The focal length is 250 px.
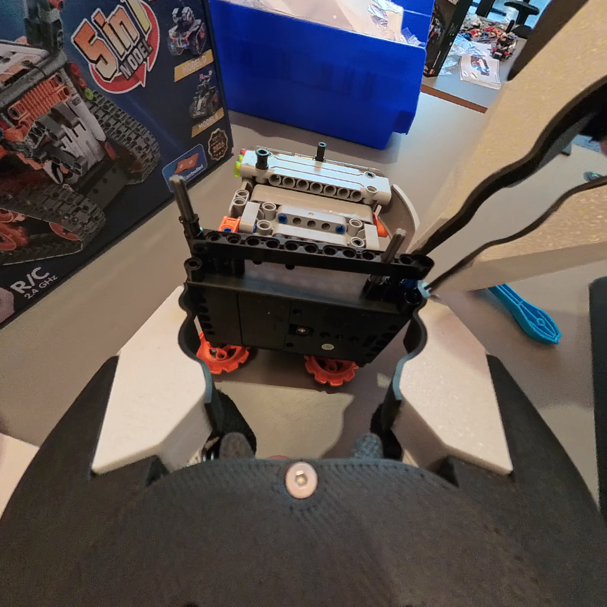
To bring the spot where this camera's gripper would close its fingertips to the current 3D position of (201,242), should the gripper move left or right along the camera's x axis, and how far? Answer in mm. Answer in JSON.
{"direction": "left", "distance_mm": 41}

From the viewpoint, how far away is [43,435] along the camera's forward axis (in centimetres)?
16.0

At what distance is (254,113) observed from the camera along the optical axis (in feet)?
1.105

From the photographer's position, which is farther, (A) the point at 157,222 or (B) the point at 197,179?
(B) the point at 197,179

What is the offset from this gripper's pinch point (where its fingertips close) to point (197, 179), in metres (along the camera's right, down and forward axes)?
(-0.114, -0.118, 0.122)

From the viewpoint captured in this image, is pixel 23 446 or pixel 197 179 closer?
pixel 23 446

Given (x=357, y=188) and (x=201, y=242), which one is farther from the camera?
(x=357, y=188)

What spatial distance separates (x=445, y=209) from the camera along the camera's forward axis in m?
0.094

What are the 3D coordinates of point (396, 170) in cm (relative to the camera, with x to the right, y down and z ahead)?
(11.6, -16.5, 31.6)

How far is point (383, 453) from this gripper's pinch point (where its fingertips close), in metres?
0.131

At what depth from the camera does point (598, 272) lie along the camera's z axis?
0.267 m

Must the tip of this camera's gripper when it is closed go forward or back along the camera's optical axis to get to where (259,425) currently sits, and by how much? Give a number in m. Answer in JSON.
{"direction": "forward", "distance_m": 0.022}

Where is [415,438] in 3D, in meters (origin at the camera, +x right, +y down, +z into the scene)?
(0.028, 0.034, 0.064)

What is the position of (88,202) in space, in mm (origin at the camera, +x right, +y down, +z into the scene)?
(-163, -77, 194)

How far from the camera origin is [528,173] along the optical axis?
0.086 m

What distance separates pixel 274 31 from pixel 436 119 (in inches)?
10.24

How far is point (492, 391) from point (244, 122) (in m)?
0.394

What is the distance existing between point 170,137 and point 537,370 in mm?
369

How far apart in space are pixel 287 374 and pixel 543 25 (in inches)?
7.71

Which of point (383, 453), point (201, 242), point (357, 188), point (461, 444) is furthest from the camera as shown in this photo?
point (383, 453)

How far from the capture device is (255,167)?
14.2cm

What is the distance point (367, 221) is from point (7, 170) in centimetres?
21.2

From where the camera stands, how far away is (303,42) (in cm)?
25.5

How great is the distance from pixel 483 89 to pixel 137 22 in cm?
167.2

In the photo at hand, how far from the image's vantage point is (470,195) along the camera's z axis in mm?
89

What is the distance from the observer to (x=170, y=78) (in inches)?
7.83

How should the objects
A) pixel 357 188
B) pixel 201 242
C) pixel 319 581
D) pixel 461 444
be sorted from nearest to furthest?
pixel 319 581 → pixel 461 444 → pixel 201 242 → pixel 357 188
